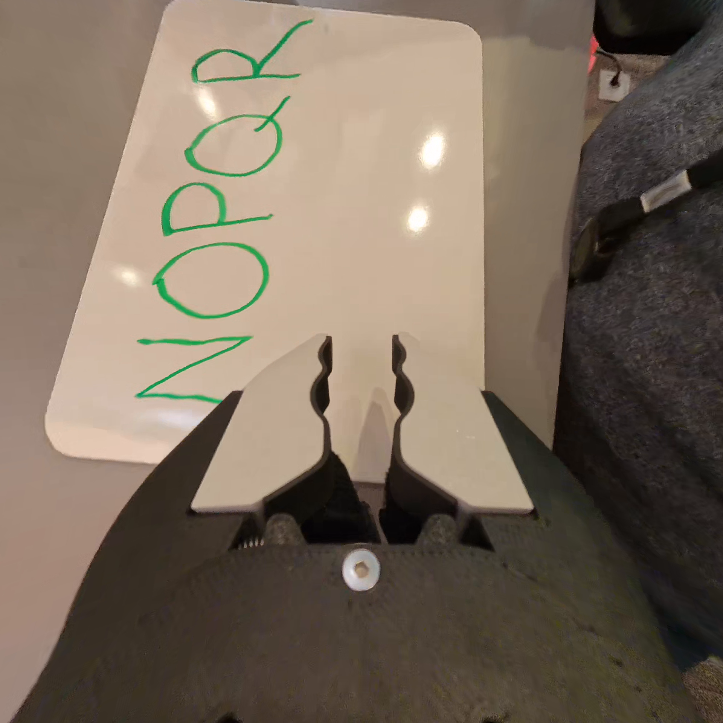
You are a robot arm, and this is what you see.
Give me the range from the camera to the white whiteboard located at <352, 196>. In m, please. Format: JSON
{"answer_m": 0.191}
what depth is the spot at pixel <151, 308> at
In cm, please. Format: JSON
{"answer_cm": 17.2}
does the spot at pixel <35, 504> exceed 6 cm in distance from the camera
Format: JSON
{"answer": true}
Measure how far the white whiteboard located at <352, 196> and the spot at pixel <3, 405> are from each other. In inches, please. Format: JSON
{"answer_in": 8.9}
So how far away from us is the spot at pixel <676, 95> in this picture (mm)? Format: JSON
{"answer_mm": 139}
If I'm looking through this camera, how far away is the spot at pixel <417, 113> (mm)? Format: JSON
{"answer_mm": 206}
